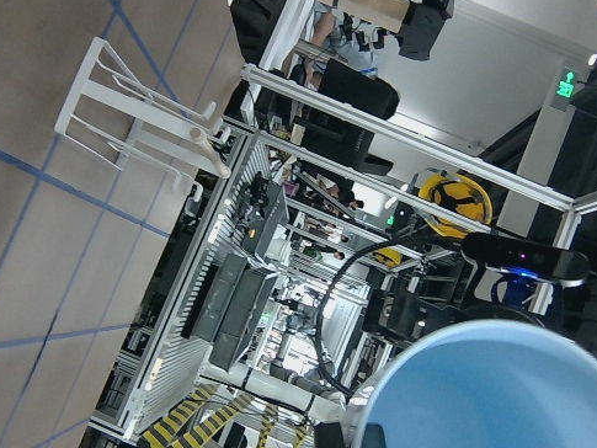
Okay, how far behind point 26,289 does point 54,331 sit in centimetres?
~15.9 cm
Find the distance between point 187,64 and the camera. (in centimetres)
~108.5 cm
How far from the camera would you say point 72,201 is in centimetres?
~84.2 cm
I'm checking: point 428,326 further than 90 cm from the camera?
no
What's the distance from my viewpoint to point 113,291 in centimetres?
~119.2 cm
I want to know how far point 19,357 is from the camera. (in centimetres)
~87.9 cm
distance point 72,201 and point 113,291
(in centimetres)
~39.5 cm
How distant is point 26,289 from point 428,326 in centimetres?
~64.8 cm
